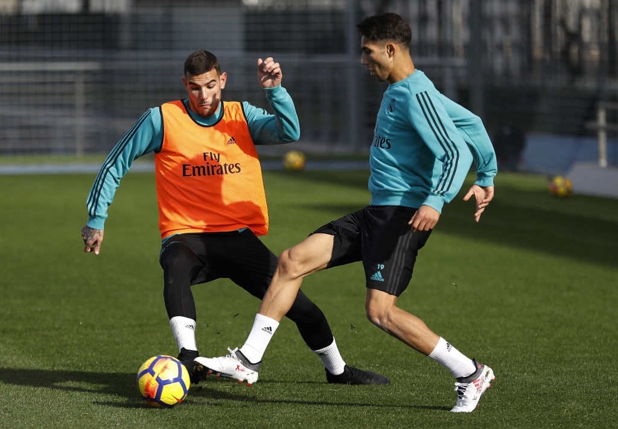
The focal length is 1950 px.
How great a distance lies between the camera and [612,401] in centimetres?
988

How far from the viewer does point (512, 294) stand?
52.7ft

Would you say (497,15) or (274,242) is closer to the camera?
(274,242)

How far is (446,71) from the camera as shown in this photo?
45.8 metres

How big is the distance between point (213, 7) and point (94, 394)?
143 ft

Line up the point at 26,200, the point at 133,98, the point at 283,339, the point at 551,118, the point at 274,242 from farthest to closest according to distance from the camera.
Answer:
the point at 133,98
the point at 551,118
the point at 26,200
the point at 274,242
the point at 283,339

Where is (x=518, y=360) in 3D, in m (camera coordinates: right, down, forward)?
(1.26, 0.88, 11.74)

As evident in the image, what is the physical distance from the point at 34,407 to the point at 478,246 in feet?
39.6

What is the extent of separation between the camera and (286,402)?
9.92 m

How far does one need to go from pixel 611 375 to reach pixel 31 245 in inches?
448

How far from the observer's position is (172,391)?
373 inches

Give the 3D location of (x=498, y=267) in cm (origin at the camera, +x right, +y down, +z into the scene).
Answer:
(181, 51, 1866)

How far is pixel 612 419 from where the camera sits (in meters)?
9.23

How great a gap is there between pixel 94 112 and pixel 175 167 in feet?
127

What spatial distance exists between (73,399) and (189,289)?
32.8 inches

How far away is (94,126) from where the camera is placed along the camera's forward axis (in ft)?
159

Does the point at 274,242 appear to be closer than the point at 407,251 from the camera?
No

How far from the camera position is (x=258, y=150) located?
157 feet

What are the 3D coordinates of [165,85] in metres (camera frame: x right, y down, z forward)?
(-3.58, -3.21, 48.48)

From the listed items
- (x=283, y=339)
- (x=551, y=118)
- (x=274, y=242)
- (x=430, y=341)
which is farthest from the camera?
(x=551, y=118)

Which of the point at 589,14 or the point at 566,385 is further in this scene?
the point at 589,14

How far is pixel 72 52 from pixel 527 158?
15.1 m

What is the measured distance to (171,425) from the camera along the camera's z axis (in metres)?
9.19
